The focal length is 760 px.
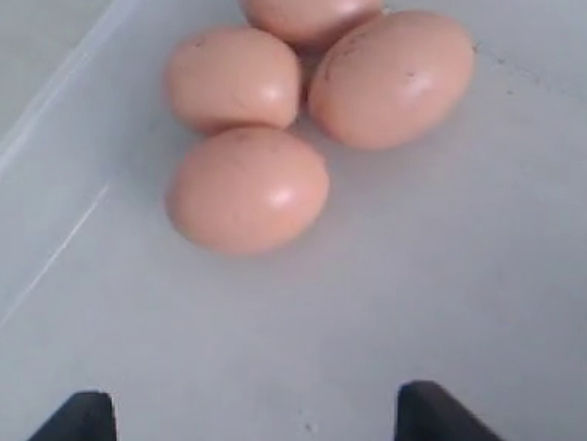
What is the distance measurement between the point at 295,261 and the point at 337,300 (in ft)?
0.07

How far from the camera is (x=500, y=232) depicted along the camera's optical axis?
27.2 cm

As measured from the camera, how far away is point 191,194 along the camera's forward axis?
253mm

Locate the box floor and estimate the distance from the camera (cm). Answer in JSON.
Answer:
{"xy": [449, 339], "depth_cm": 26.3}

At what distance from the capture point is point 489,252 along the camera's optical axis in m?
0.27

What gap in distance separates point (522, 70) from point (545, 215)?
56 millimetres

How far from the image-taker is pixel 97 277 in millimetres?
299

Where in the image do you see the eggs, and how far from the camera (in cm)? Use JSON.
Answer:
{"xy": [249, 188], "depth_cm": 25.1}

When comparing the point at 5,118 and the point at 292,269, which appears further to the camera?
the point at 5,118

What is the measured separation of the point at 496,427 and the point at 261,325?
0.09m

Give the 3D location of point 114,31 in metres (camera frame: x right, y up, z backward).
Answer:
(-0.066, 0.070, -0.280)

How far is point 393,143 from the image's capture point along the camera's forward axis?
268 millimetres

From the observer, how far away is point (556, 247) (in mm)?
266

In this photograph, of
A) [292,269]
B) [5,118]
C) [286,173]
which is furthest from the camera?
[5,118]

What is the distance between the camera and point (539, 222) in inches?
10.64

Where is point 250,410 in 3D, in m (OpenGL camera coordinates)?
(-0.015, -0.067, -0.269)

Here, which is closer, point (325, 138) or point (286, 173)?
point (286, 173)

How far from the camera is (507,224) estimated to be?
0.27m
